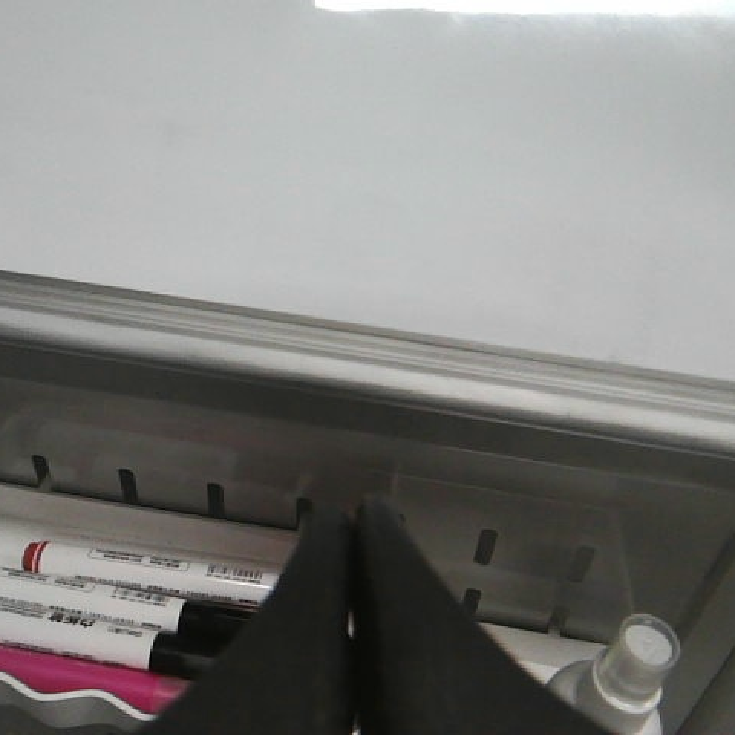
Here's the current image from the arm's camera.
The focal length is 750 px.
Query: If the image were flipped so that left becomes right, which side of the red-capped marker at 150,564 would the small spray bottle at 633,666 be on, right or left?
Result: Left
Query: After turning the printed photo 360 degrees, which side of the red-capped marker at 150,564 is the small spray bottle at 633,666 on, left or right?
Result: Right
